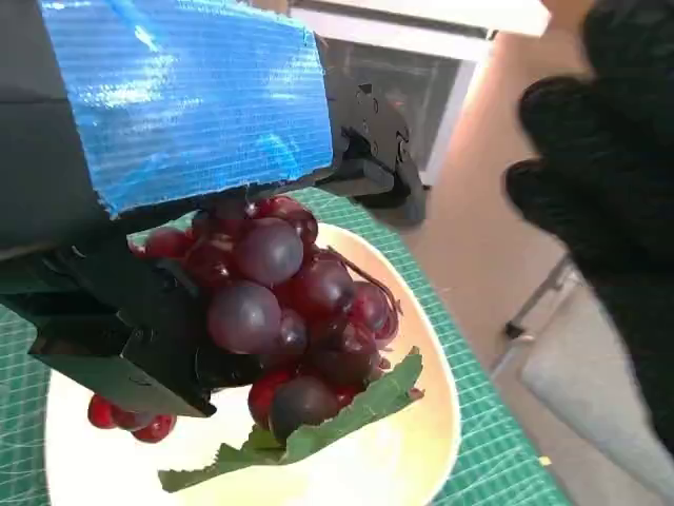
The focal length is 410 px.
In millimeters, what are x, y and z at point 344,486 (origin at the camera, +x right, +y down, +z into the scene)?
(6, 142, 252)

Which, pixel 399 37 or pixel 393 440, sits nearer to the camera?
pixel 393 440

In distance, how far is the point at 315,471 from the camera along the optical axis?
25.7cm

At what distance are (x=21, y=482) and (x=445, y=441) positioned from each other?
250 millimetres

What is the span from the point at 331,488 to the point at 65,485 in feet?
0.47

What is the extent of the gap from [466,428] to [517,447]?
3.6 centimetres

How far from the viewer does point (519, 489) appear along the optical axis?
0.862 ft

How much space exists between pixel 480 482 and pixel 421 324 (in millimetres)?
107

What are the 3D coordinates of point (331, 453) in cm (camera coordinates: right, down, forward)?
(-0.3, 12.7, 26.5)

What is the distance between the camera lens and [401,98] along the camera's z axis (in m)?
1.51

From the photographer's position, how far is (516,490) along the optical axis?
26.2 centimetres

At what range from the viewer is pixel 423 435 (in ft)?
0.84

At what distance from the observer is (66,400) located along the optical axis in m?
0.23

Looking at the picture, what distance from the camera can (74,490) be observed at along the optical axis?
0.20 meters

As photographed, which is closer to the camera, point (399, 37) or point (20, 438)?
point (20, 438)

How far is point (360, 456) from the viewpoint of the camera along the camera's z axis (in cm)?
26.6

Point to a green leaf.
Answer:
[319,430]

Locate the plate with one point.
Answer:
(421,444)

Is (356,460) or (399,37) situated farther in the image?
(399,37)
